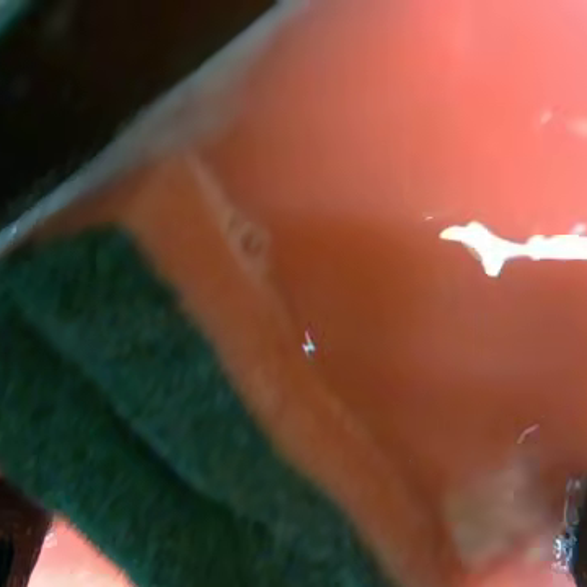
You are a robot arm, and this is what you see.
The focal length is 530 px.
Looking at this frame, should the TCP go left to align with the green sponge at (95, 410)?
=> Yep.
What's the depth of the green sponge at (95, 410) in this frame, in metres? Reply in plain English.
=> In camera coordinates, the green sponge at (95, 410) has a depth of 0.074 metres.
How much up-down offset separates the green sponge at (95, 410) from the TCP's approach line in the tool frame, in metres? Reply in plain English.
=> Relative to where the jaws point in the wrist view, the green sponge at (95, 410) is 0.025 metres up.
